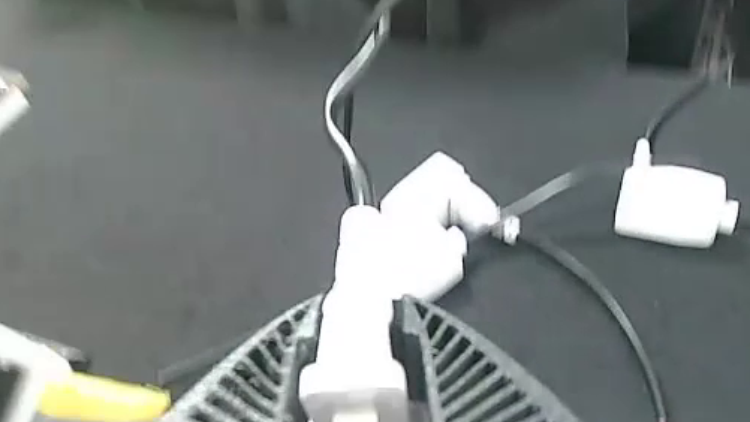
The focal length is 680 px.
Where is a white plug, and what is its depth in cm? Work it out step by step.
Location: (671, 204)
Endpoints: (622, 182), (734, 228)
Size in the image = sqrt((734 - 622)^2 + (228 - 182)^2) = 121 px
Physical size: about 5.7 cm
Depth = focal length * physical size / size in the image = 680 * 5.7 / 121 = 32.0 cm
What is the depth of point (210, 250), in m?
0.36
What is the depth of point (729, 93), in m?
0.42
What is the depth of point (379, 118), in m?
0.44
